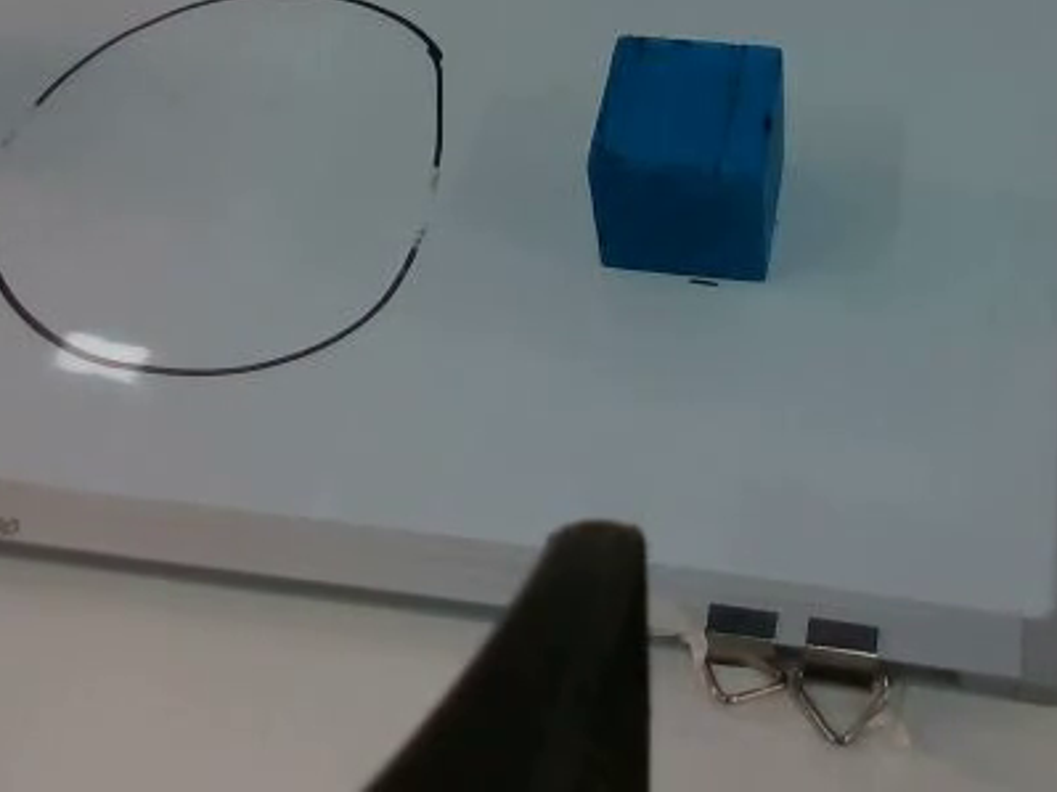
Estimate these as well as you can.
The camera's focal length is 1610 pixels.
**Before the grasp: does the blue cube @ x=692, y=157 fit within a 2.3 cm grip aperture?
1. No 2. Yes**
1.

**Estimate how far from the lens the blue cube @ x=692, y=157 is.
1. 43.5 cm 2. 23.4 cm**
1.

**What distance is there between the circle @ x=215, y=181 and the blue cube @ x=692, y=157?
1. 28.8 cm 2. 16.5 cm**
2.

